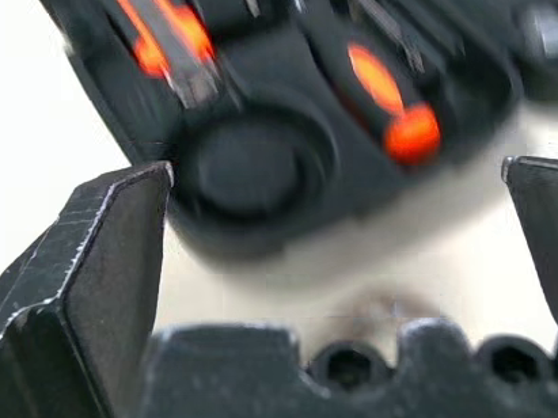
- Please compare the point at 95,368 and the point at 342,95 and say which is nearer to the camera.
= point at 95,368
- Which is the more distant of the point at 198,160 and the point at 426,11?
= point at 426,11
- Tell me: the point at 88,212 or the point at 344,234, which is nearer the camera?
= point at 88,212
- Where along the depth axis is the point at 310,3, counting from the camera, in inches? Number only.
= 8.5
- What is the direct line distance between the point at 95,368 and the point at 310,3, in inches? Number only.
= 7.3
